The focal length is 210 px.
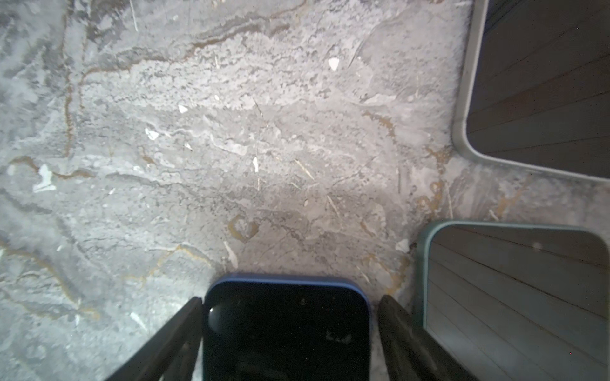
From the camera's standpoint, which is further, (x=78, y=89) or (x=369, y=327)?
(x=78, y=89)

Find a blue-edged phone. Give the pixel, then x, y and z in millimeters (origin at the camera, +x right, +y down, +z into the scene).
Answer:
[285, 329], at (-2, 57, 90)

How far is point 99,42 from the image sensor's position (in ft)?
0.359

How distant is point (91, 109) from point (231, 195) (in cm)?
8.4

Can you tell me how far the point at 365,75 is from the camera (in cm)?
10.1

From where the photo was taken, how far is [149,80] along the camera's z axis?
0.352 ft

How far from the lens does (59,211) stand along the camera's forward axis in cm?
10.8

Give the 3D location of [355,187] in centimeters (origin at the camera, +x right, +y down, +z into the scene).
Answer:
(3.1, 0.0, 10.0)

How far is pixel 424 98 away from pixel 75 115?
17.3 cm

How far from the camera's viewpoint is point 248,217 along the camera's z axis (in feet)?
0.335

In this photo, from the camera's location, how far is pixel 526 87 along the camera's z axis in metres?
0.091

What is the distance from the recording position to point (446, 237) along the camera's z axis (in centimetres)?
8.8

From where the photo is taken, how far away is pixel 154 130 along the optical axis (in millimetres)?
106

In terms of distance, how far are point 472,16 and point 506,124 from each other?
0.167 feet

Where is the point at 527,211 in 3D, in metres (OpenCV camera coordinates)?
(0.106, 0.011, 0.095)

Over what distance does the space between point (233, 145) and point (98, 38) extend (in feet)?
0.290
